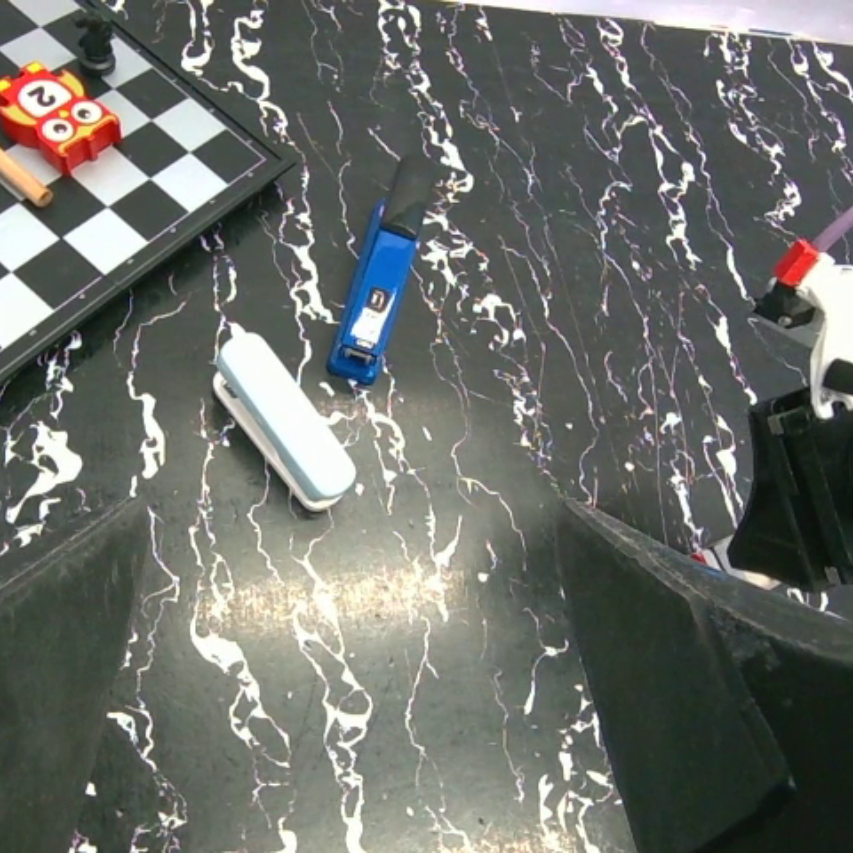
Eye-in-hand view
- How long is the stapler seen at (256, 386), as best you can tell? Report lengths in centimetres. A rough figure will do.
= 11
